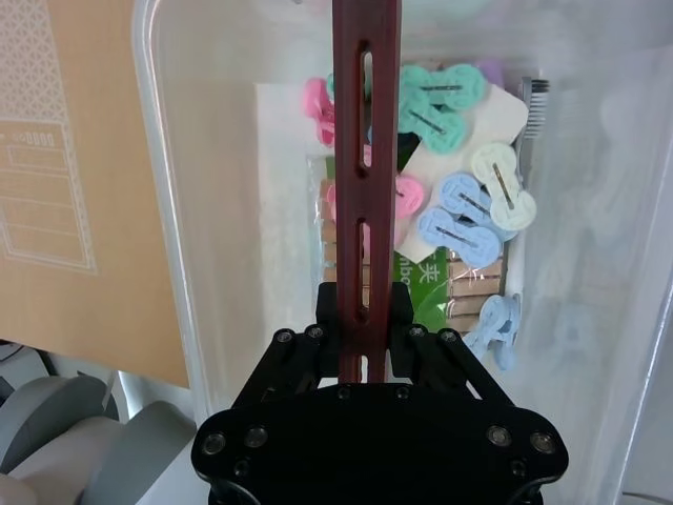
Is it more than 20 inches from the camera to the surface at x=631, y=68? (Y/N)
N
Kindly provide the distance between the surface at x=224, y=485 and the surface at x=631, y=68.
11.1 inches
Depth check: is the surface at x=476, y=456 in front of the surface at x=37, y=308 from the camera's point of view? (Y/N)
Y
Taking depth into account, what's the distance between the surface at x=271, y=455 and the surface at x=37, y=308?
22.0 inches
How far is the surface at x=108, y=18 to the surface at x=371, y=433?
16.4 inches
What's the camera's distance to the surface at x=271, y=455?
4.1 inches
